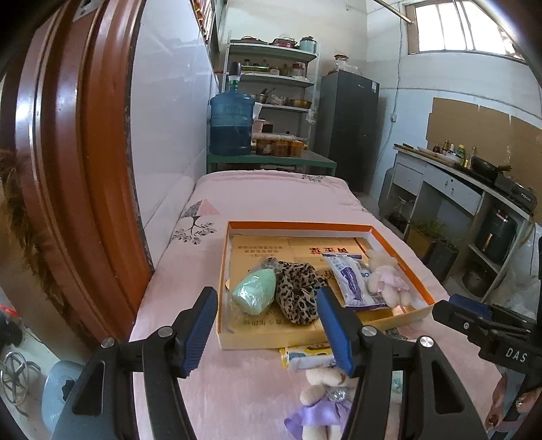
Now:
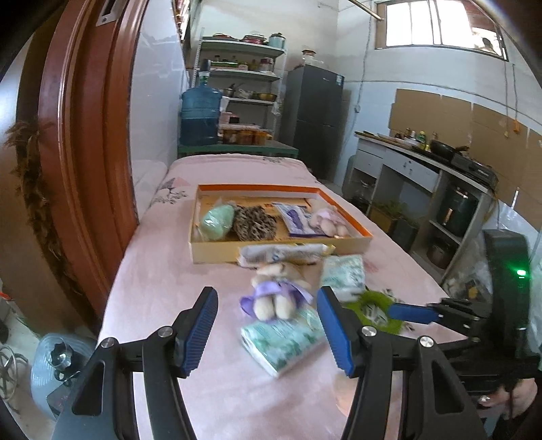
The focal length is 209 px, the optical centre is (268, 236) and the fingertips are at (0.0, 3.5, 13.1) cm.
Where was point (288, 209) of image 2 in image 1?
[342, 266]
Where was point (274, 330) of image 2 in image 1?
out of view
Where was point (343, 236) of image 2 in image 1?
[406, 307]
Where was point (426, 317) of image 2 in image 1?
out of view
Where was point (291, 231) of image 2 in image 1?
[346, 300]
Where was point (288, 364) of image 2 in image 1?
out of view
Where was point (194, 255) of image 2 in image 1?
[224, 343]
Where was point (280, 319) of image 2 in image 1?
out of view
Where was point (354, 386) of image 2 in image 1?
out of view
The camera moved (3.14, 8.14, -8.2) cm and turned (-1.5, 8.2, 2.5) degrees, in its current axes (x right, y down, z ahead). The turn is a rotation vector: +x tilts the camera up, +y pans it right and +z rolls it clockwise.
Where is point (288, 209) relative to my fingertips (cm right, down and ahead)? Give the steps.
In image 1: (342, 266)
Lens distortion: small
With the camera's turn undone = (342, 266) rotated by (1.5, -8.2, -2.5) degrees = (311, 257)
Disparity in y = 257 − 209 = 48 px
Pixels from centre = 257 − 236 = 21 px
Depth = (focal length × move down − pixels from centre × move ahead) / disparity = (209 × 8.14 − 21 × (-8.2)) / 48 = (1701.26 − (-172.2)) / 48 = 1873.46 / 48 = 39.0 cm
Right of the camera = (x − centre x) × depth / focal length = (288 − 268) × 39.0 / 209 = 3.7 cm
Down from the camera = (y − centre y) × depth / focal length = (209 − 236) × 39.0 / 209 = -5.0 cm
Offset = (right, down, depth) − fingertips = (3.7, -5.0, 39.0) − (0.0, 3.5, 13.1) = (3.7, -8.5, 25.9) cm
Would the fingertips close on that exact spot? no
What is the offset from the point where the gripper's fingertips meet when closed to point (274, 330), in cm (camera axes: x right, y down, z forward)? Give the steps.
In image 1: out of view, so can't triangulate
Depth by eye ≈ 17.2 cm
Right of the camera ≈ 0.5 cm
Down from the camera ≈ 8.3 cm
Offset = (right, down, depth) − fingertips = (0.5, 8.3, 17.2) − (0.0, 3.5, 13.1) = (0.5, 4.8, 4.1) cm
Would the fingertips close on that exact spot? no
